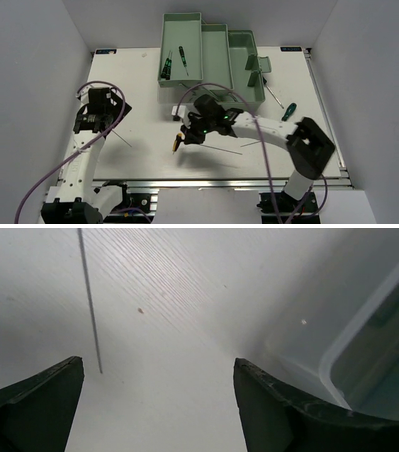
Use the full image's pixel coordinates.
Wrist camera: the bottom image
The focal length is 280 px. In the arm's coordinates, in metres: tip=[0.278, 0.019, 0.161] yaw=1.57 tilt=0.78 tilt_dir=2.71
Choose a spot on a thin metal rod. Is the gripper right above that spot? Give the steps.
Thin metal rod: at (85, 266)
Going straight down, the gripper lands at: (108, 324)
Gap right in the image ≈ -0.019 m
Gap up in the image ≈ 0.056 m
Image right, in the arm's axes = (cos(yaw), sin(yaw)) = (cos(1.57), sin(1.57)) = (0.001, 1.000)
Image up, in the arm's axes = (-sin(yaw), cos(yaw)) = (-1.000, 0.001)
Move = gap right × image right + gap up × image up = -0.019 × (0.001, 1.000) + 0.056 × (-1.000, 0.001) = (-0.056, -0.019) m
New position = tip + move = (0.278, 0.019) + (-0.056, -0.019) = (0.222, 0.000) m
Length of the move = √((-0.056)² + (-0.019)²) = 0.059 m
Lined up (within 0.02 m)? 0.059 ≥ 0.02, so no
